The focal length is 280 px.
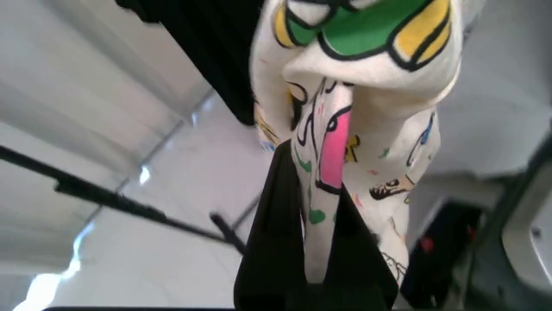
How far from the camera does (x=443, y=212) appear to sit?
72.0cm

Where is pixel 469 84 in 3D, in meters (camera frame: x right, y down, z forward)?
(0.762, -0.284, 1.093)

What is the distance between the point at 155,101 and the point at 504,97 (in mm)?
1476

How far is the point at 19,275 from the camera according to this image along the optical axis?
115.8 cm

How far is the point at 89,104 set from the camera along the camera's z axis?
45.39 inches

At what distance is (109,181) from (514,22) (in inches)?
77.39

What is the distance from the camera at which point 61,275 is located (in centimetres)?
135.0

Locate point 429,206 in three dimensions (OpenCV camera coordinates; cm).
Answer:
(40.5, 13.3, 73.7)

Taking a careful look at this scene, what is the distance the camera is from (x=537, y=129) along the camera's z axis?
94.2cm

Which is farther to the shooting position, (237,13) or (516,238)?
(237,13)

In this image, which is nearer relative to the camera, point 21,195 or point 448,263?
point 448,263

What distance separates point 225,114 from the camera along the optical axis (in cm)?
150.9

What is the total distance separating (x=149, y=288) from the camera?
3.932 ft

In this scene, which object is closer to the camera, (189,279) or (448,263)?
(448,263)

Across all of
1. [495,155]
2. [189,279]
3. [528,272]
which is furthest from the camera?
[189,279]

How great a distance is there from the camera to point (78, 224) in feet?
4.548

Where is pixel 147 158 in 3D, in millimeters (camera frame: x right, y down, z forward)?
(-703, 11, 1532)

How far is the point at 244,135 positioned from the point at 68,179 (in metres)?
0.908

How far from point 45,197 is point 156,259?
55.5cm

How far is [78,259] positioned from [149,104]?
86.6 cm

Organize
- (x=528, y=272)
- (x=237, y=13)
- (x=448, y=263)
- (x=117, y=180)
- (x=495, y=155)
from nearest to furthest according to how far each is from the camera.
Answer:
(x=528, y=272)
(x=237, y=13)
(x=448, y=263)
(x=495, y=155)
(x=117, y=180)

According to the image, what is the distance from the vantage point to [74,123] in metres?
1.154

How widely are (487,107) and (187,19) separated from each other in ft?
3.529
